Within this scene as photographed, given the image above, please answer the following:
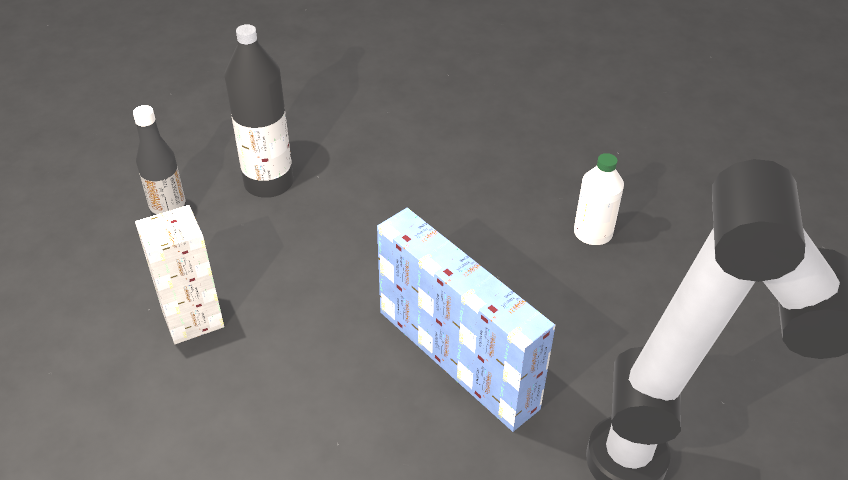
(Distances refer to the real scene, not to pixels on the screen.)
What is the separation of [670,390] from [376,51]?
3.558 feet

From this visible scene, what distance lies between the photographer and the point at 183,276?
1296mm

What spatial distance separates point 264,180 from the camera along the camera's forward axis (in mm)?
1577

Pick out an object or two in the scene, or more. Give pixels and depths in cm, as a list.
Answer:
- box (464,318): 122.7 cm

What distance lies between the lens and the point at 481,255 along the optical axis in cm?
151.4

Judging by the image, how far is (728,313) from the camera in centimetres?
97.2

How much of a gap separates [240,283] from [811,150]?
1.06 metres

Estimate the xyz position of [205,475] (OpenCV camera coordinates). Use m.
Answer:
(-0.291, 0.314, 1.230)

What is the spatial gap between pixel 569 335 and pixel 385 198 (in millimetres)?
416

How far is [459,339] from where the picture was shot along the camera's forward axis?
1268mm

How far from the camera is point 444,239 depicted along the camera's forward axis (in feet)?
4.17

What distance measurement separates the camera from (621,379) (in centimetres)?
113.0

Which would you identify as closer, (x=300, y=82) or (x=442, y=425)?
(x=442, y=425)

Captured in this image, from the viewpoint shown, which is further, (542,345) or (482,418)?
(482,418)

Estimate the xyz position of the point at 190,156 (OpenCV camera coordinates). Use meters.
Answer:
(-0.425, -0.152, 1.680)

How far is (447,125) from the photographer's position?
5.736 feet

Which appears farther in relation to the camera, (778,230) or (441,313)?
(441,313)

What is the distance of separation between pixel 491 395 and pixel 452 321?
11.9 centimetres
